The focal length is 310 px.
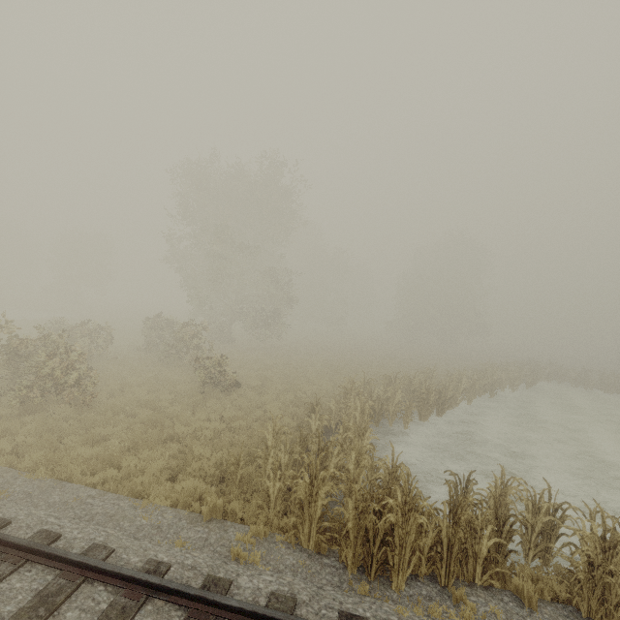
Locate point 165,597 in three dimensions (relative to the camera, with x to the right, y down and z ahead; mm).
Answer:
(-2059, 4083, 4406)

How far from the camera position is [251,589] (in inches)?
187

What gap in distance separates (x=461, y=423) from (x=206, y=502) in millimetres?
13687

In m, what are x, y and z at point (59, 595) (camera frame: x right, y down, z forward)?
(-3.46, 3.95, 4.29)

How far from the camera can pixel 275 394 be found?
15.0 meters

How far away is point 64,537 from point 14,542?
68cm

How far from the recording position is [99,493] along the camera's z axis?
677 centimetres

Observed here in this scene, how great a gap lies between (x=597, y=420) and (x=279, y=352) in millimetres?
22313

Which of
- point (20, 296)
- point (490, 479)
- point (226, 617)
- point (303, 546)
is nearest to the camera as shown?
point (226, 617)

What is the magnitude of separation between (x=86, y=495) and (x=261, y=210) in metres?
24.1

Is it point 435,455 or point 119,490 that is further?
point 435,455

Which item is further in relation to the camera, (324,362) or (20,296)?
(20,296)

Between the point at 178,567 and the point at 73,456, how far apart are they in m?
4.71

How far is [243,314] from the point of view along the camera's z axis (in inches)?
1167

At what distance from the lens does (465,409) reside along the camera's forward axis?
1839 cm

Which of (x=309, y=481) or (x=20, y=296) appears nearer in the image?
(x=309, y=481)

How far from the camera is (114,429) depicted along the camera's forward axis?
32.7 ft

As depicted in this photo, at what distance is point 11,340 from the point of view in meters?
11.9

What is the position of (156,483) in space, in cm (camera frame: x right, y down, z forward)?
(-385, 436, 777)

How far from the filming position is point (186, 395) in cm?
1329

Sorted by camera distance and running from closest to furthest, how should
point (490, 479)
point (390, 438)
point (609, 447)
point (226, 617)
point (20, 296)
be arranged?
1. point (226, 617)
2. point (490, 479)
3. point (390, 438)
4. point (609, 447)
5. point (20, 296)

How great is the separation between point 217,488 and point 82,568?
341 centimetres
